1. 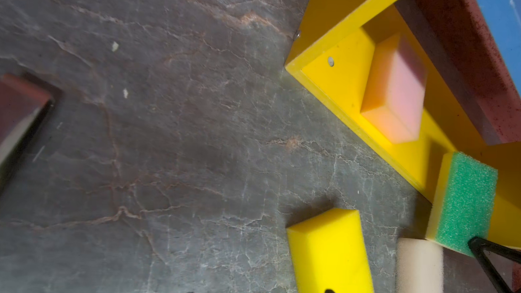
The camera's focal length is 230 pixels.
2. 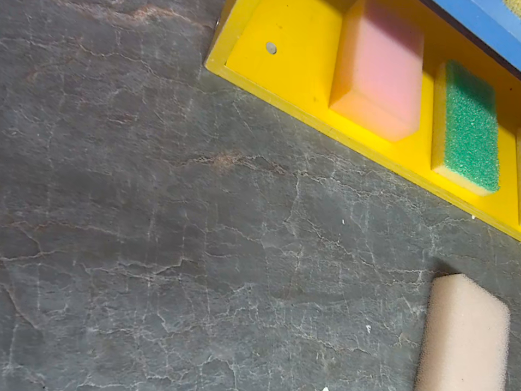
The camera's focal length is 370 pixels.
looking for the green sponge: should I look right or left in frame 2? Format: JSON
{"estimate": "right"}

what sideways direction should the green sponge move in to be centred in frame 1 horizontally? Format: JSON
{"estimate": "left"}

